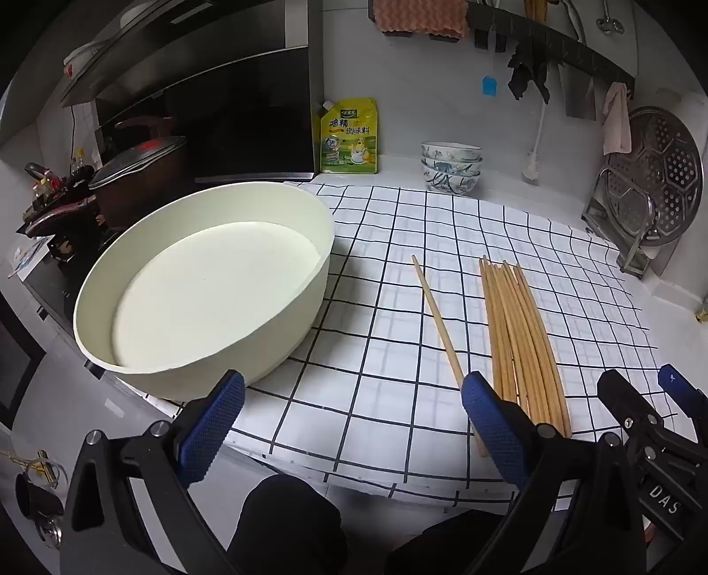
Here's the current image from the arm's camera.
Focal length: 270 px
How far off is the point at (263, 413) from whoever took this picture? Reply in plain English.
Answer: Roughly 18.3 centimetres.
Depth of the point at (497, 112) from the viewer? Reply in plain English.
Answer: Maybe 40.8 centimetres.
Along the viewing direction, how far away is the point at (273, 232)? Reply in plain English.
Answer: Depth: 32.6 centimetres.
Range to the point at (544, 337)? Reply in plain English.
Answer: About 23.4 centimetres from the camera.
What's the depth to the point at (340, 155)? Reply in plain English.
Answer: Its depth is about 52.9 centimetres.
